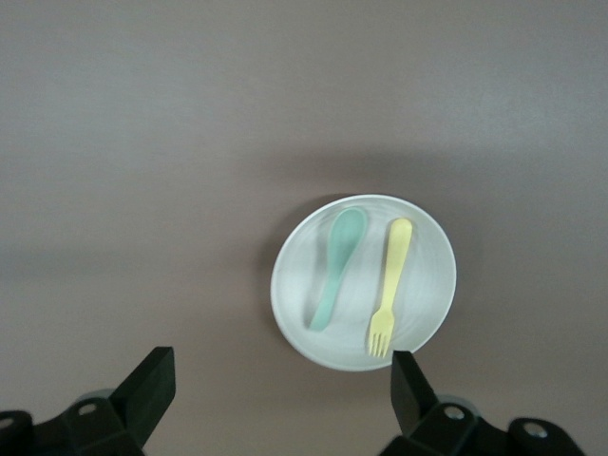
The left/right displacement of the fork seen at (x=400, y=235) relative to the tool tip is 11.0 cm to the right.
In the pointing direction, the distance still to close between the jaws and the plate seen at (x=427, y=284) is 25.0 cm.
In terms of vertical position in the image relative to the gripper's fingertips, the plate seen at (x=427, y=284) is further up.
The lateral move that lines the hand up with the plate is 14.6 cm to the right.
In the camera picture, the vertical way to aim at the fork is up.
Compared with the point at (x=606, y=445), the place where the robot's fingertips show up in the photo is higher.
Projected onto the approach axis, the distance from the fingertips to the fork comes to 23.3 cm.
